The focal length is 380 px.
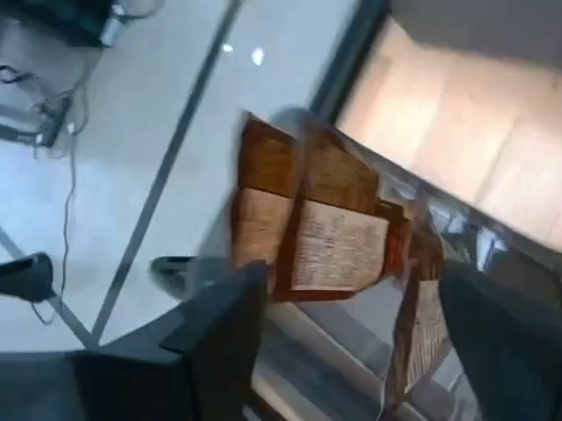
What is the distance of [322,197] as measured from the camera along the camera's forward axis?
0.174 meters

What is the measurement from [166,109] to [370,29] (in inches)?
61.27

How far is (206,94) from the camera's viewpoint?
1570mm

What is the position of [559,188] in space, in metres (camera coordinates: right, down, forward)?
(0.162, -0.013, 0.204)

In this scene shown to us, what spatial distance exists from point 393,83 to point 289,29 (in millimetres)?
1244

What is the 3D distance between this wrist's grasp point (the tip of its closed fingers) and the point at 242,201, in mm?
80

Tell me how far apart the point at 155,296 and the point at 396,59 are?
1533mm

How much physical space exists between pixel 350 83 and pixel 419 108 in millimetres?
56

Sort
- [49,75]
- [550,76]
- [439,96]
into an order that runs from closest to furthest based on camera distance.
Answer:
[550,76] → [439,96] → [49,75]

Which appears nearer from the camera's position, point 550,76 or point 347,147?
point 347,147

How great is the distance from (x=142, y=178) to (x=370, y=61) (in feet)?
5.253

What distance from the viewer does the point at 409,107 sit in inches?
10.18

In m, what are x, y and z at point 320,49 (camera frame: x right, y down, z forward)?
(0.138, -0.553, 1.297)

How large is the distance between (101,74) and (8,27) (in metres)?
0.683

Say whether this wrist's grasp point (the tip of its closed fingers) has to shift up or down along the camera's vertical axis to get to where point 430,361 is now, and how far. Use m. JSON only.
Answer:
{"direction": "down", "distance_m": 0.036}

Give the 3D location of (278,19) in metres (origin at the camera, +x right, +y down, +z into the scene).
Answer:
(-0.007, -0.708, 1.410)

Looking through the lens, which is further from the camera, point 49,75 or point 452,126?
point 49,75

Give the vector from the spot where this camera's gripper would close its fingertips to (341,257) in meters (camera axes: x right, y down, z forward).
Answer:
(0.008, 0.003, 0.076)

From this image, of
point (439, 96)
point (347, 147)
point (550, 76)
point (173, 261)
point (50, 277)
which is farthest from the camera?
point (50, 277)

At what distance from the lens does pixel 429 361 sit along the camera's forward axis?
5.30 inches

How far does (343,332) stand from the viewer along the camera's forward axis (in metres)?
0.263

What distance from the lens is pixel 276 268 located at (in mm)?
162

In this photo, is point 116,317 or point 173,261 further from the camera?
point 116,317

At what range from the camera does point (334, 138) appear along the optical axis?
0.178 m

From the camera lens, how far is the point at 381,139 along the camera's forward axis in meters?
0.267

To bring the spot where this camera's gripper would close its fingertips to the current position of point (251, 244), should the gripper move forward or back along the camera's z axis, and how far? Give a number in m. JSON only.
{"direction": "forward", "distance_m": 0.068}

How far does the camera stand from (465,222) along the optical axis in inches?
9.05
